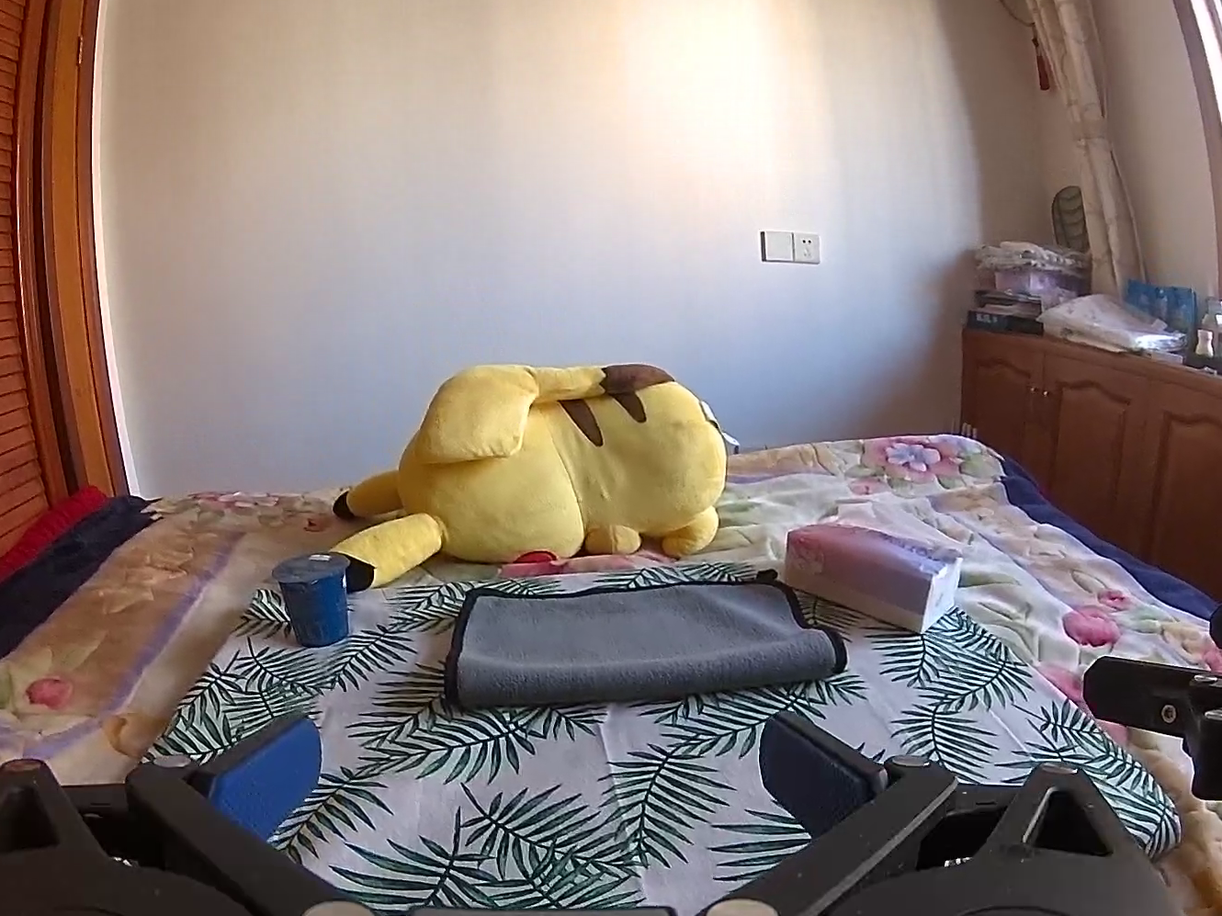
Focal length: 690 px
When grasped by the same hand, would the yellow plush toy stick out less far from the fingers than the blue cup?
No.

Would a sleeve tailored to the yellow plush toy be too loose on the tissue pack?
Yes.

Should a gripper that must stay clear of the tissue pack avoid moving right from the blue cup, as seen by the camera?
Yes.

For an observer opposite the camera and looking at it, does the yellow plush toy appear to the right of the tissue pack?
Yes.

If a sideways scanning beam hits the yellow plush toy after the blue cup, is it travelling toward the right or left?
Right.

